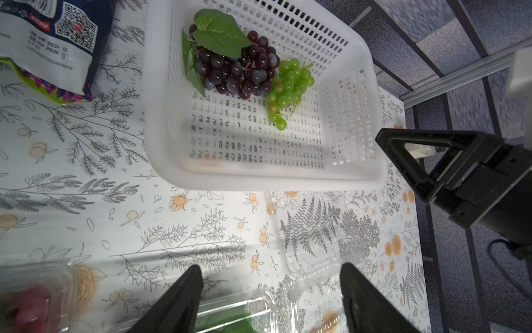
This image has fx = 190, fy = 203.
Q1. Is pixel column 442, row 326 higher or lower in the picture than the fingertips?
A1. Pixel column 442, row 326 is lower in the picture.

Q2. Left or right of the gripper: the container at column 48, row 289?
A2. Left, that's it.

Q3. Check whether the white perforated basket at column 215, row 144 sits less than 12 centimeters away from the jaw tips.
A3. No

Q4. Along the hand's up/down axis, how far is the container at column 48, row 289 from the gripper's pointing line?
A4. Go 8.3 centimeters down.

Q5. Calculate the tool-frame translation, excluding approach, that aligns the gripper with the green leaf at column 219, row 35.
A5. Just 6.4 centimeters to the left and 11.9 centimeters up.

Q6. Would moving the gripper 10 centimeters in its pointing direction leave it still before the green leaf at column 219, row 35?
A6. Yes

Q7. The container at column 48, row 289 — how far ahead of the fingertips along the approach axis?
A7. 4.2 centimeters or so.

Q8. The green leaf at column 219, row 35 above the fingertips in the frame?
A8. Yes.

